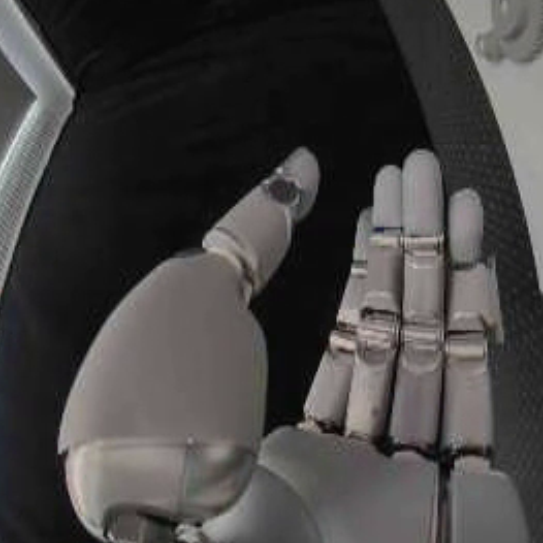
**I want to know how far the point at <87, 269> is from the camera.
Options: 0.99 m | 3.49 m | 1.86 m**
0.99 m

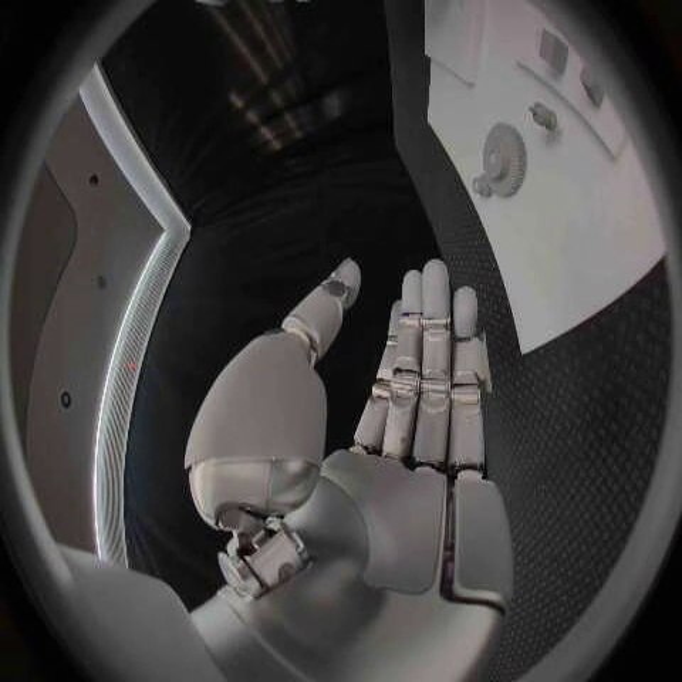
**I want to know how far the point at <196, 260> is from the camera.
Options: 1.16 m | 0.19 m | 0.64 m | 0.35 m**
1.16 m

